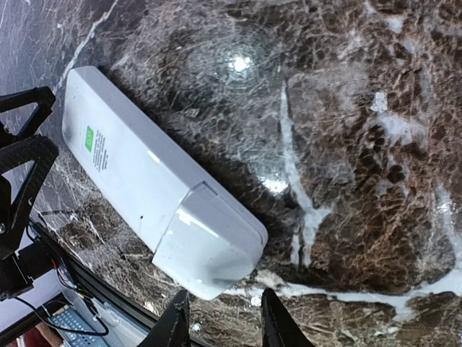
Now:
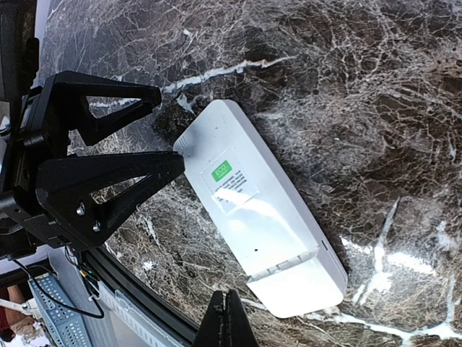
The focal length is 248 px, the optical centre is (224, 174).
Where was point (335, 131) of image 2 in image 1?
[175, 41]
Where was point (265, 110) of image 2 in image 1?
[116, 59]
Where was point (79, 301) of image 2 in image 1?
[94, 324]
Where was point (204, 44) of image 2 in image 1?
[69, 28]
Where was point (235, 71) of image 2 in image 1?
[90, 37]
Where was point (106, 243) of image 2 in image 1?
[77, 256]
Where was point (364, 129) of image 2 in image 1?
[201, 18]
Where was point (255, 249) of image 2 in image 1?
[141, 216]
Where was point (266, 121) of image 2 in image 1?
[119, 70]
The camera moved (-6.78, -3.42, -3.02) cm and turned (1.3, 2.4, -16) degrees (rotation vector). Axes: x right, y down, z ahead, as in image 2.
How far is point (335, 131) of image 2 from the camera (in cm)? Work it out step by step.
Same point in image 1: (175, 41)
Lens distortion: too large to triangulate
Depth ≈ 12.2 cm
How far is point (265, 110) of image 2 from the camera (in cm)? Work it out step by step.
Same point in image 1: (116, 59)
Lens distortion: too large to triangulate
Depth ≈ 14.2 cm
